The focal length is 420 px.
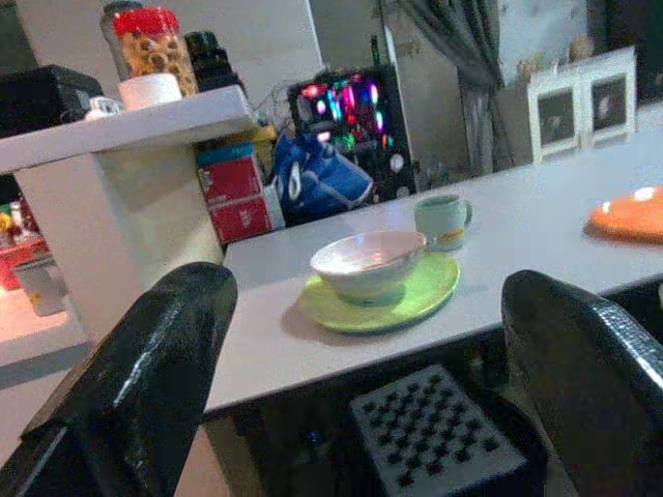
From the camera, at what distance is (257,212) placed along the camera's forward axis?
1095mm

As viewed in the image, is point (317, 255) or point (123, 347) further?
point (317, 255)

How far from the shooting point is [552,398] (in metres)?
0.08

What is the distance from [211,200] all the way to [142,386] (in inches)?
41.57

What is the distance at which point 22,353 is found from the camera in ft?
1.81

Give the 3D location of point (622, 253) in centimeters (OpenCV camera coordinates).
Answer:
(35.8, 0.7, 52.9)

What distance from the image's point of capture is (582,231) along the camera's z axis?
621 mm

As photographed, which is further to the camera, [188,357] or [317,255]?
[317,255]

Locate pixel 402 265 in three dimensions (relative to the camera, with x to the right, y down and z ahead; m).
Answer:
(0.076, 0.021, 0.494)

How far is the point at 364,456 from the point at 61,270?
2.327 ft

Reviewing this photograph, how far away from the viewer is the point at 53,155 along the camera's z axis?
497 mm

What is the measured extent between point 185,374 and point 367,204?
3.766 feet

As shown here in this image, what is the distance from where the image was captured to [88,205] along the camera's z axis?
51.4cm

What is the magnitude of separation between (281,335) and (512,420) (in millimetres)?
655

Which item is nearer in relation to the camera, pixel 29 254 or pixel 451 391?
pixel 29 254

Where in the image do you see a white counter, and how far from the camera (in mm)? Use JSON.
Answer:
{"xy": [125, 124], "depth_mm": 506}

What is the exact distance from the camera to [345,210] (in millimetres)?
1196

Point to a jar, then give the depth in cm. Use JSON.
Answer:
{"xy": [156, 47], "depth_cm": 62.7}

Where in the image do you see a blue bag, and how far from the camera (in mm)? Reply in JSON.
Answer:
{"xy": [316, 182], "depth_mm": 1159}

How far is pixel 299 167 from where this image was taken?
1.17m
